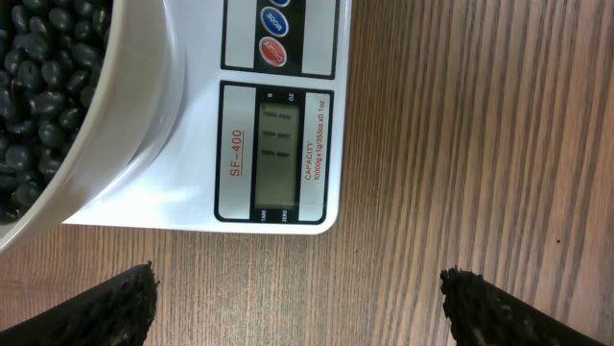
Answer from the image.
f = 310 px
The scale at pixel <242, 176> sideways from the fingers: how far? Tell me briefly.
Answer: About 32 mm to the left, I think.
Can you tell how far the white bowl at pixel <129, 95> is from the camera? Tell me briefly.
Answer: About 81 mm from the camera.
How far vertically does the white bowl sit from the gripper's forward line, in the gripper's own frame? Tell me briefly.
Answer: 55 mm up relative to the gripper axis.
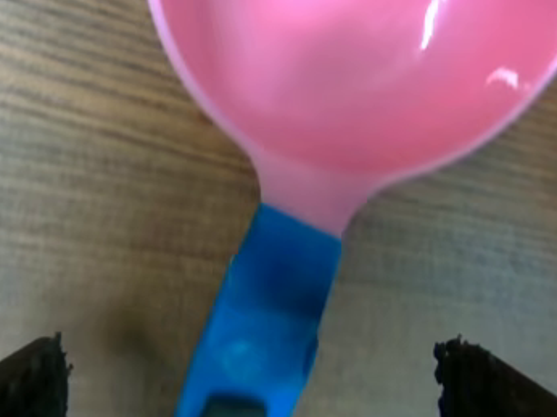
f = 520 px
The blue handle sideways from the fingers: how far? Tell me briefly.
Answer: About 2 mm to the left, I think.
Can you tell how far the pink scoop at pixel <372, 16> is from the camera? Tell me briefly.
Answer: About 113 mm from the camera.
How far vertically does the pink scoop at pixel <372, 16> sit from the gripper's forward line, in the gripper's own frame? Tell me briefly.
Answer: 55 mm up relative to the gripper axis.
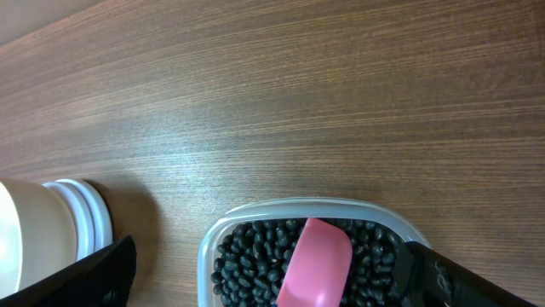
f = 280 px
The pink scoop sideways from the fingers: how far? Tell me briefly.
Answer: About 28 mm to the right, I think.
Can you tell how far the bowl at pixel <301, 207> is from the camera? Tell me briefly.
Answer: About 184 mm from the camera.
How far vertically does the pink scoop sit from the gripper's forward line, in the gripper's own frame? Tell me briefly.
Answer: 65 mm down relative to the gripper axis.
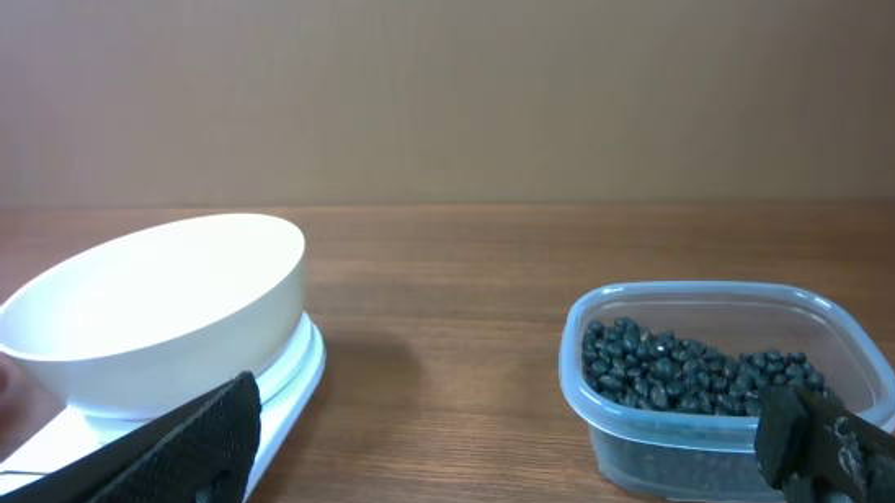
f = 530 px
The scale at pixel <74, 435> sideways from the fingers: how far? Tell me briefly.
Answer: About 267 mm to the left, I think.
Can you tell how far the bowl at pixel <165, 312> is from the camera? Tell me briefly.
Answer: About 368 mm from the camera.
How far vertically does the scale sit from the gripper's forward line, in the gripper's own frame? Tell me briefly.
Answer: 181 mm down relative to the gripper axis.
